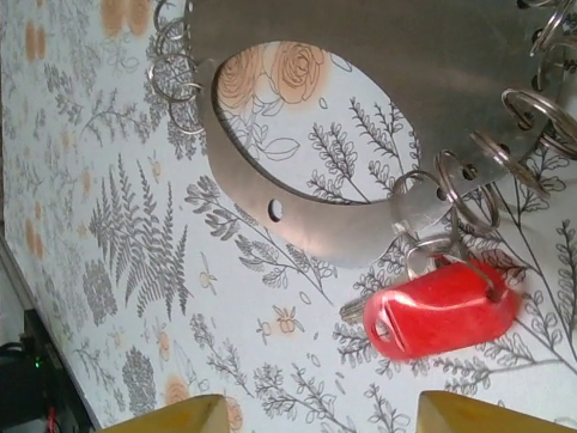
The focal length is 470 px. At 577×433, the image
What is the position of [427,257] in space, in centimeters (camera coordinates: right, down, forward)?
(4.0, 1.2, 13.1)

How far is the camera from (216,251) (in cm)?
22.3

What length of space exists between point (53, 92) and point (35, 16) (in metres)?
0.09

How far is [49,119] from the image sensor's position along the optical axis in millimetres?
433

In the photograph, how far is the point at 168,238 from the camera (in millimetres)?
261

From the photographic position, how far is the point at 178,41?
0.24 m

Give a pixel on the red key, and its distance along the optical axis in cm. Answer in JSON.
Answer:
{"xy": [439, 309], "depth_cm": 11.7}

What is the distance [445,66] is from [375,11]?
32 millimetres

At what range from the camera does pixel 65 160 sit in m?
0.40

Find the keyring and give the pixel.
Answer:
[372, 59]

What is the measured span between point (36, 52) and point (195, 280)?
0.34 metres

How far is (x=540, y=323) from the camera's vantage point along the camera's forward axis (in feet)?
0.35

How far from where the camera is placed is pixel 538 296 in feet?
0.35

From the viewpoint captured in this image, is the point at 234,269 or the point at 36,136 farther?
the point at 36,136

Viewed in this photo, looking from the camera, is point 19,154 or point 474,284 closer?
point 474,284

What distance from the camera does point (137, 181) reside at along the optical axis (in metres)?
0.29

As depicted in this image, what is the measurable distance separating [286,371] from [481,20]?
0.14m

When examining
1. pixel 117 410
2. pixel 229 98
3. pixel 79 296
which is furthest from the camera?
pixel 79 296

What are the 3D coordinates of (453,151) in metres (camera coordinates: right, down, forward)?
(0.044, -0.017, 0.122)
